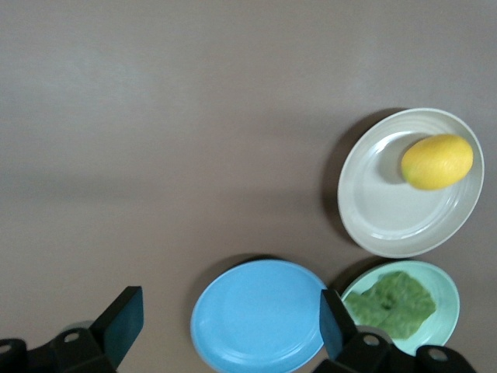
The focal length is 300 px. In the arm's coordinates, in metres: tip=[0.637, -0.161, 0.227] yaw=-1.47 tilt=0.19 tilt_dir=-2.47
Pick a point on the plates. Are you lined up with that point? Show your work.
Plates: at (230, 307)
Spot straight below the gripper: (224, 195)
Offset right in the image: about 0.002 m
Offset up in the image: about -0.163 m
Image right, in the arm's axes = (cos(yaw), sin(yaw)) = (cos(-1.47), sin(-1.47)) = (0.101, -0.995)
Image up, in the arm's axes = (-sin(yaw), cos(yaw)) = (0.995, 0.101)
Move = offset right * image right + offset up * image up = 0.002 * (0.101, -0.995) + (-0.163) * (0.995, 0.101) = (-0.162, -0.018) m
Target = tip + move = (0.637, -0.161) + (-0.162, -0.018) = (0.475, -0.179) m
Length of the move = sqrt((-0.162)^2 + (-0.018)^2) = 0.163 m
Lined up (within 0.02 m)? 0.163 >= 0.02, so no
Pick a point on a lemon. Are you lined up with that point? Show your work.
Lemon: at (436, 162)
Spot straight below the gripper: (224, 195)
Offset right in the image: about 0.240 m
Offset up in the image: about 0.044 m
Image right, in the arm's axes = (cos(yaw), sin(yaw)) = (cos(-1.47), sin(-1.47)) = (0.101, -0.995)
Image up, in the arm's axes = (-sin(yaw), cos(yaw)) = (0.995, 0.101)
Move = offset right * image right + offset up * image up = 0.240 * (0.101, -0.995) + 0.044 * (0.995, 0.101) = (0.068, -0.234) m
Target = tip + move = (0.637, -0.161) + (0.068, -0.234) = (0.705, -0.395) m
Length of the move = sqrt(0.068^2 + (-0.234)^2) = 0.244 m
Lined up (within 0.02 m)? 0.244 >= 0.02, so no
